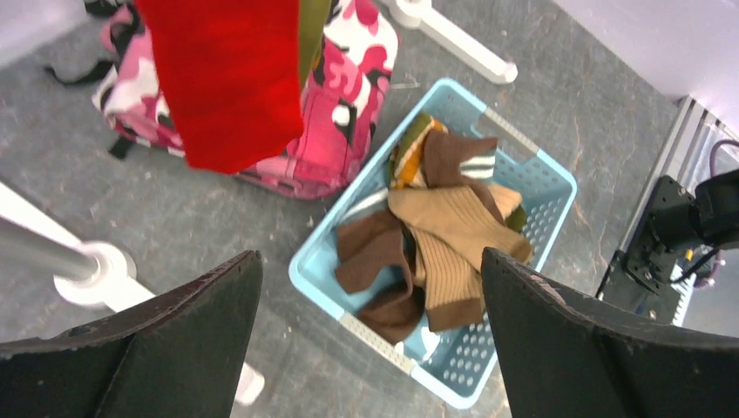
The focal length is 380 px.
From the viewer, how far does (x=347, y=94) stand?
0.463 meters

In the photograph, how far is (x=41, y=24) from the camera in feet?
1.380

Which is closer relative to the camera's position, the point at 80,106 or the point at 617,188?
the point at 80,106

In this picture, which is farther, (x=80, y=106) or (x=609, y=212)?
(x=609, y=212)

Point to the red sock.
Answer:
[227, 78]

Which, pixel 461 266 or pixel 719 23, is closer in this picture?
pixel 461 266

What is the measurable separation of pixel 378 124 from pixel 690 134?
1.907 ft

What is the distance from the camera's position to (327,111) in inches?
17.07

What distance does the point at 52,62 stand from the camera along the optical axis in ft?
1.337

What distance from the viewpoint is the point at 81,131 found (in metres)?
0.394

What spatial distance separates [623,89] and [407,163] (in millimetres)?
483

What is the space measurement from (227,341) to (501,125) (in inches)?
15.93

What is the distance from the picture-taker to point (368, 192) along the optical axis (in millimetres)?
453

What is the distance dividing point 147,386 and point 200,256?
0.345m

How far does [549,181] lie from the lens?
0.460 meters

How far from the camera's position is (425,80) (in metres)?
0.540

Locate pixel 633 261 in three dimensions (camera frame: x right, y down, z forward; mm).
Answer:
(369, 73, 532)

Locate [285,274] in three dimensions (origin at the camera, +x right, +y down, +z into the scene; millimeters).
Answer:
(-98, 70, 408)
